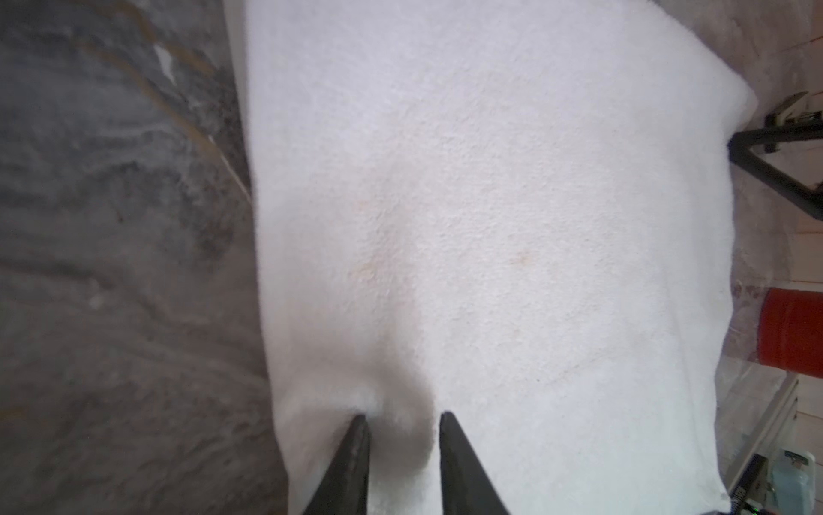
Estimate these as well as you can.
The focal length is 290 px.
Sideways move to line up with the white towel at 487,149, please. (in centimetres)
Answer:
right by 3.0 centimetres
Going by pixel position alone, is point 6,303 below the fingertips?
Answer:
no
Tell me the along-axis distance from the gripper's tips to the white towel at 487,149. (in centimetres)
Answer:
4.4 centimetres
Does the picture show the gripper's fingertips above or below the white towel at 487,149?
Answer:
below
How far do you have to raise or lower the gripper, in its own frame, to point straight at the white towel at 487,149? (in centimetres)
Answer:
up by 7.6 centimetres
